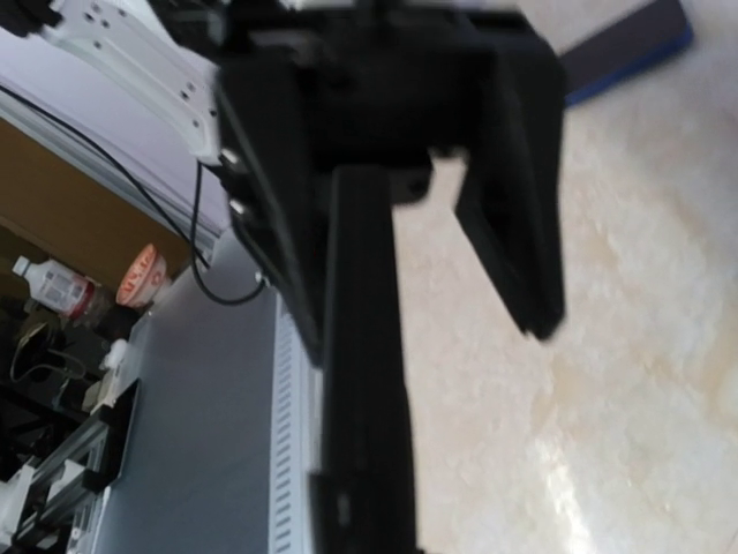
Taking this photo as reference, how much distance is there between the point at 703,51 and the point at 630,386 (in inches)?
9.72

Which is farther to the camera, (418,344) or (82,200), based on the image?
(82,200)

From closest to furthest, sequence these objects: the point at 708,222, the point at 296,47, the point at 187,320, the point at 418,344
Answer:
the point at 296,47 → the point at 708,222 → the point at 418,344 → the point at 187,320

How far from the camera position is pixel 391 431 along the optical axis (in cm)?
6.6

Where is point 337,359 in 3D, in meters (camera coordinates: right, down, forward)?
(-0.003, 0.011, 0.075)

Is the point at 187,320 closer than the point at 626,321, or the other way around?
the point at 626,321

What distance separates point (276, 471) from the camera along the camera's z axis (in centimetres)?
46.9

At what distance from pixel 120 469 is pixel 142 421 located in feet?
0.232

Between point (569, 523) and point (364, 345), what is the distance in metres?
0.248

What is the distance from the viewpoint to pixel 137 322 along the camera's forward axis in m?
0.997

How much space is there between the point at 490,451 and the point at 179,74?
1.296 ft

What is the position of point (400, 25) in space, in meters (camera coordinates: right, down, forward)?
(0.011, -0.076, 0.170)

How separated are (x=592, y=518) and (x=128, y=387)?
2.454 feet

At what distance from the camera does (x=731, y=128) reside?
0.315 m

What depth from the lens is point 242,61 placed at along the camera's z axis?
0.496 ft

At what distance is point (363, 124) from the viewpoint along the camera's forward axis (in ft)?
0.595

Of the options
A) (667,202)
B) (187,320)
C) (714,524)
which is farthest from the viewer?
(187,320)

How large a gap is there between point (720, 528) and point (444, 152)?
0.196 meters

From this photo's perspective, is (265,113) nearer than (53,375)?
Yes

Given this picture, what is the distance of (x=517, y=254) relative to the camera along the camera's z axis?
6.54 inches

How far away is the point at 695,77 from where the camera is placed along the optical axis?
14.03 inches

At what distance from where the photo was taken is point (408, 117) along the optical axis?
18.0cm

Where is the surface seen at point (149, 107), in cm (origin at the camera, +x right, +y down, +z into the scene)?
(-18.8, -14.8, 48.9)
